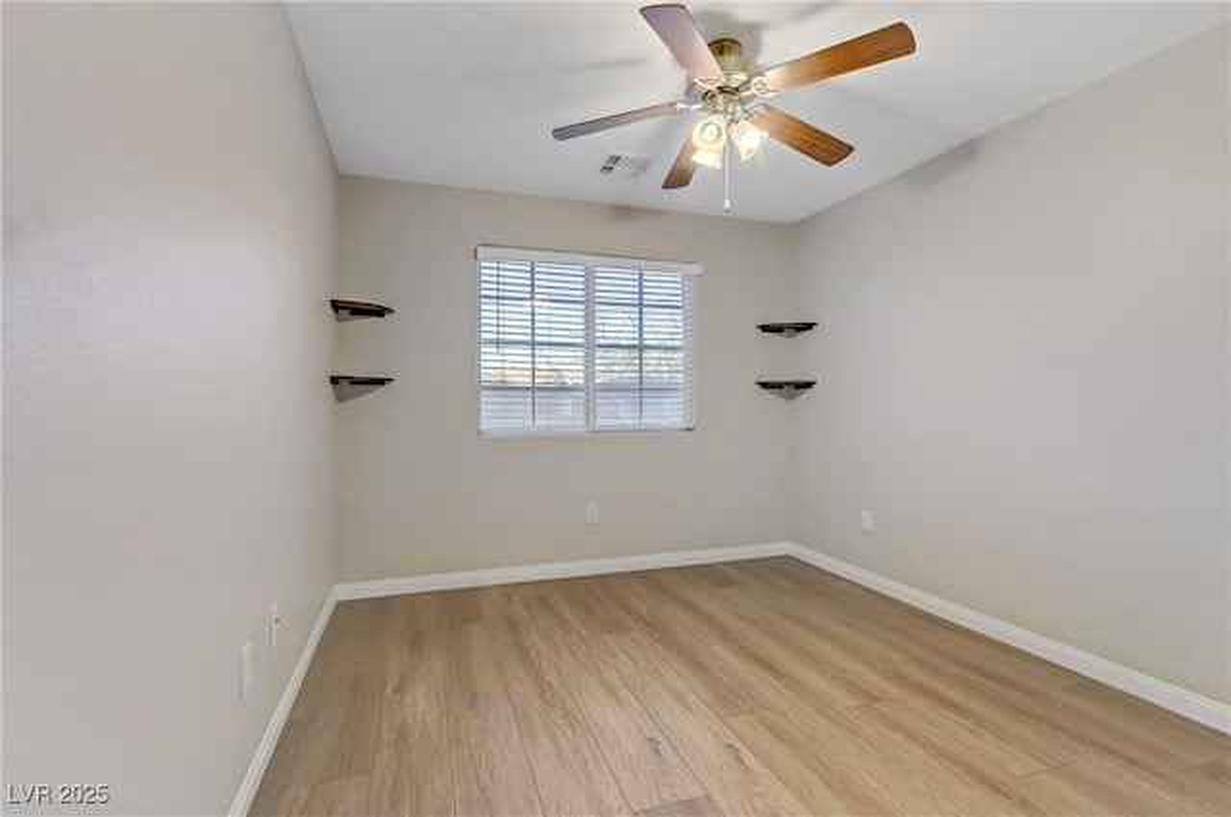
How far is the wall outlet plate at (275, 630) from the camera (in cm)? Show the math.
Edge pixels: (276, 601), (273, 651)
Real span ≈ 16.6 cm
Span in pixels = √((276 − 273)² + (651 − 601)²) = 50 px
Focal length ≈ 540 px
Depth = focal length × real span ÷ span in pixels = 540 × 16.6 ÷ 50 = 179.3 cm
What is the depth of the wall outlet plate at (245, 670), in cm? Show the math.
Edge pixels: (247, 640), (244, 700)
Real span ≈ 16.6 cm
Span in pixels = √((247 − 244)² + (700 − 640)²) = 60 px
Depth = focal length × real span ÷ span in pixels = 540 × 16.6 ÷ 60 = 149.4 cm
